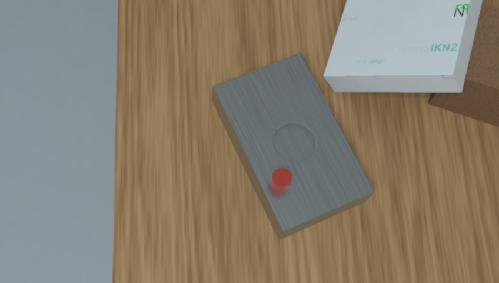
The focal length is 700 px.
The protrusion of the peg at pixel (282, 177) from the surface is 1.2 centimetres.
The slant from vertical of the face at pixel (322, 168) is 90°.
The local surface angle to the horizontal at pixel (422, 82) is 90°.
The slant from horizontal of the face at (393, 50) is 36°.
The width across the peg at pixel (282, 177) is 1.2 centimetres.
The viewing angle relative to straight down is 22°.
